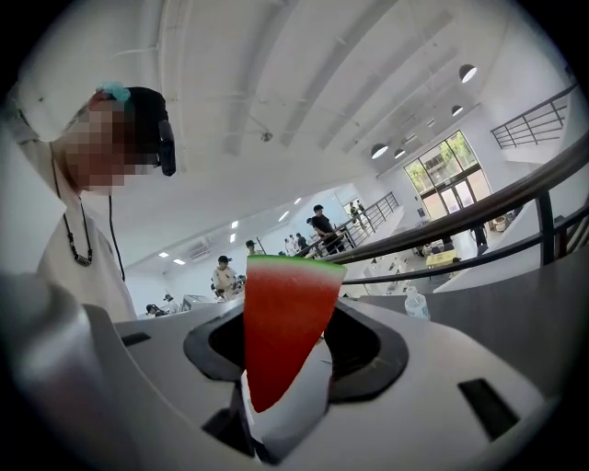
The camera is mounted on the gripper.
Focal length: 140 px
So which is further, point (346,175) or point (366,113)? point (346,175)
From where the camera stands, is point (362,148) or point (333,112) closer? point (333,112)
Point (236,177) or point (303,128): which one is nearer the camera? point (236,177)
